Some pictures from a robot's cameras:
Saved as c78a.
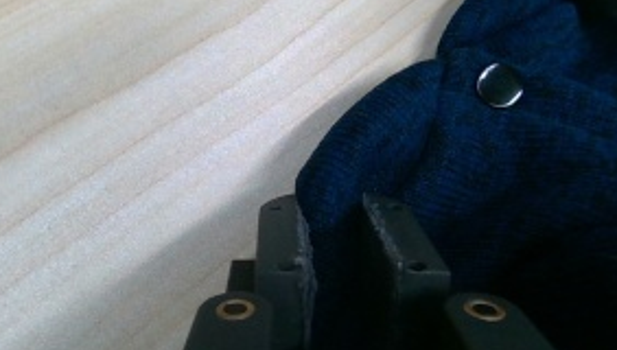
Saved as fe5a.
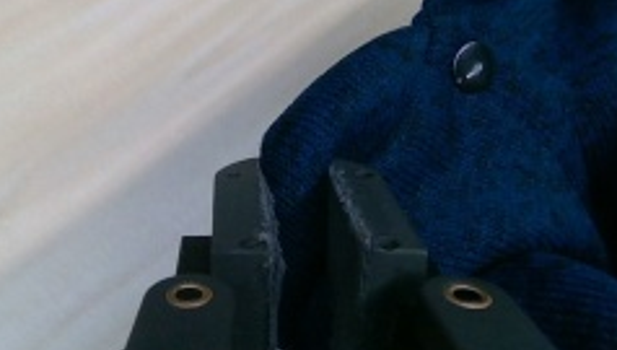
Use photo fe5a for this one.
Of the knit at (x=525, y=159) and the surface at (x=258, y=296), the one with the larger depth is the knit at (x=525, y=159).
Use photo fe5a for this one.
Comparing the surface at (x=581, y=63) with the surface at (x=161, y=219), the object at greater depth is the surface at (x=161, y=219).
